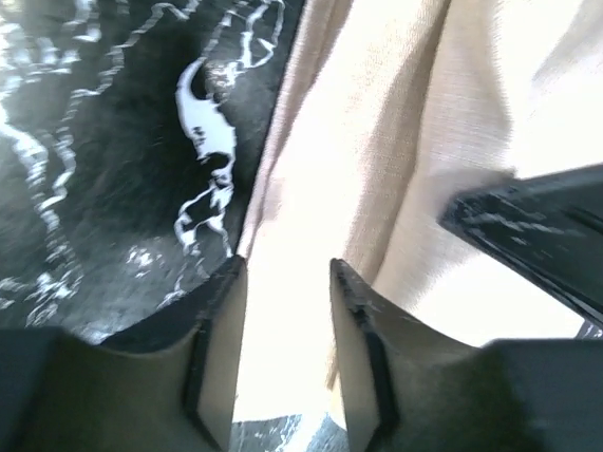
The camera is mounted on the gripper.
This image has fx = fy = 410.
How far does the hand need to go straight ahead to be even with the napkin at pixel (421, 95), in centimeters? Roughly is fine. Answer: about 6 centimeters
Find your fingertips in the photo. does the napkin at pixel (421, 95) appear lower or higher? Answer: higher
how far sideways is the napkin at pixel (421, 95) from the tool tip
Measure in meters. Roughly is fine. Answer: right: 0.05 meters
